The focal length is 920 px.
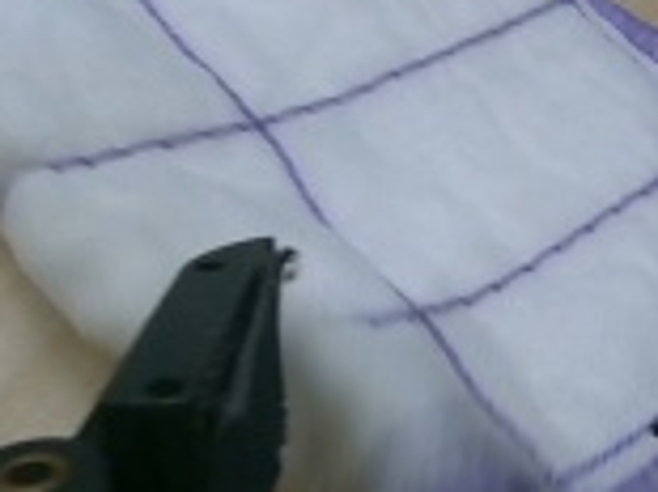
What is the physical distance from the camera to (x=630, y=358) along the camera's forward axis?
0.497 feet

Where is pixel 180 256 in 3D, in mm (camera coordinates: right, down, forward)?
(-22, 2, 140)

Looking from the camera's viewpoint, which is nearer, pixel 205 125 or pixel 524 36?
pixel 205 125

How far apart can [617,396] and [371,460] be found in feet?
0.151

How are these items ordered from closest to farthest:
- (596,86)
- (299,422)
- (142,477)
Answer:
(142,477) → (299,422) → (596,86)

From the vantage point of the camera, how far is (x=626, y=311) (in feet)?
0.513

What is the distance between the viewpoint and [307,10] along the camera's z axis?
0.607ft

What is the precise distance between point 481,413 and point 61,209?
0.234ft

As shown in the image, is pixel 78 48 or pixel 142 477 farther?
pixel 78 48

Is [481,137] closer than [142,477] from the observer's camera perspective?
No

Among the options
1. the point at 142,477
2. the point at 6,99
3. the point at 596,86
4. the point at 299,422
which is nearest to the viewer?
the point at 142,477

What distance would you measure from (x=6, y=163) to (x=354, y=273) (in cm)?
5.8

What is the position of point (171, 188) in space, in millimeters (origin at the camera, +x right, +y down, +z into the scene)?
(-26, -9, 154)

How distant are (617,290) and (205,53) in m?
0.087

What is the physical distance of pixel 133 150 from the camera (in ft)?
0.516

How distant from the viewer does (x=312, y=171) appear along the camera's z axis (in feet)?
0.535

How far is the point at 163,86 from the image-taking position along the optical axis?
0.552 feet

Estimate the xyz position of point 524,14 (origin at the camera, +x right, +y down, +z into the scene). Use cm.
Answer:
(4.2, -5.0, 19.5)

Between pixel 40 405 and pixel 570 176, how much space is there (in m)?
0.101

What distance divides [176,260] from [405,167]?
0.049 meters

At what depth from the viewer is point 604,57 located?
19.2 cm

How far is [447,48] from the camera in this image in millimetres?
185

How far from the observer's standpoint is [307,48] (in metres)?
0.179
